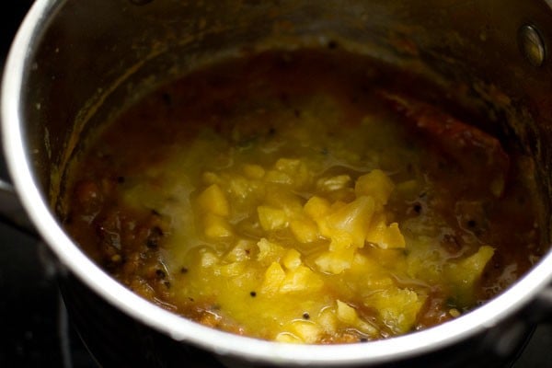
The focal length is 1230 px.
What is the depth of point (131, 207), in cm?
36.9
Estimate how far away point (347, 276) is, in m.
0.351
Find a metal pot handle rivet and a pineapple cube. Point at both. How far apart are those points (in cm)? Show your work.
Metal pot handle rivet: pixel (532, 45), depth ≈ 36.2 cm
Pineapple cube: pixel (467, 274), depth ≈ 35.4 cm
Gap in the image plane ≈ 7.0 cm
Depth gap = 36.2 - 35.4 = 0.8 cm
Total distance = sqrt(gap in the image plane^2 + depth gap^2) = sqrt(7.0^2 + 0.8^2) = 7.0 cm
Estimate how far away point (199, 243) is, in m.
0.359
